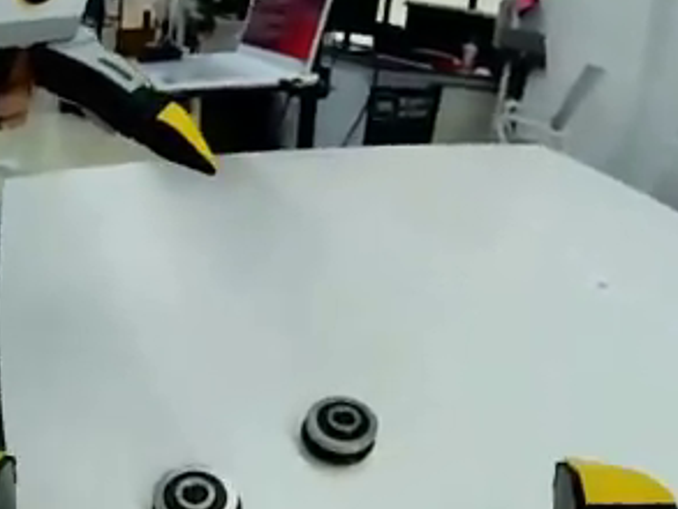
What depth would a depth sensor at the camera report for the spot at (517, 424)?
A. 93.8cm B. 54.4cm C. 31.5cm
C
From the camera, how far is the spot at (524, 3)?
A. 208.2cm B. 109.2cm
A
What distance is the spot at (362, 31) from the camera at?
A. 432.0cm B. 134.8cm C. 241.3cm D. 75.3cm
C
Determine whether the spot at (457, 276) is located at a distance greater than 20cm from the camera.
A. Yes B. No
A
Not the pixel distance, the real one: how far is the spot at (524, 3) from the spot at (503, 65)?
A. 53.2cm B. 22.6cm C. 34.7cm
C
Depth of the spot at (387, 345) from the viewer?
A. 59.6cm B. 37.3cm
B
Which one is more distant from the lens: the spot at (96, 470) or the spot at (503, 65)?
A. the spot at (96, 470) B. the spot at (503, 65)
B
